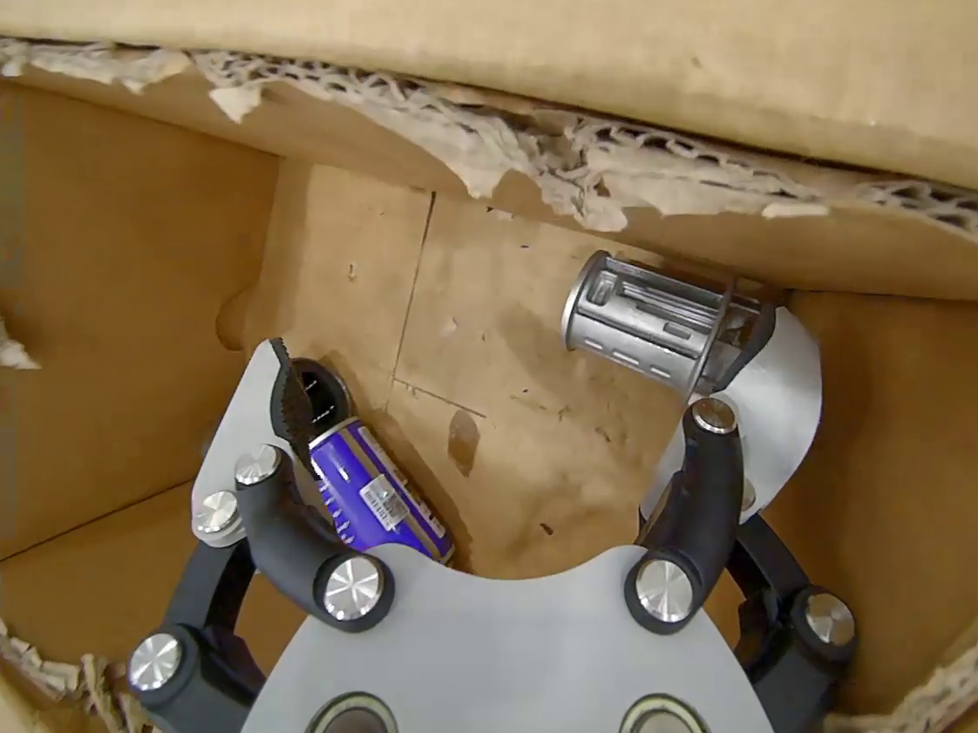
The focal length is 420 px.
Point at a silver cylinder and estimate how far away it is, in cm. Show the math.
Location: (640, 328)
Opposite edges: (644, 374), (684, 281)
Size in the image = √((684 - 644)² + (374 - 281)²) = 101 px
Actual size ≈ 3.8 cm
Distance from the camera = focal length · actual size / size in the image = 420 · 3.8 / 101 = 15.8 cm
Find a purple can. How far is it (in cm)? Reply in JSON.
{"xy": [385, 489], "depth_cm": 22.3}
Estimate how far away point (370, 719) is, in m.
0.047
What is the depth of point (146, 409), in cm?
23.2
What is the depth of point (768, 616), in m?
0.072
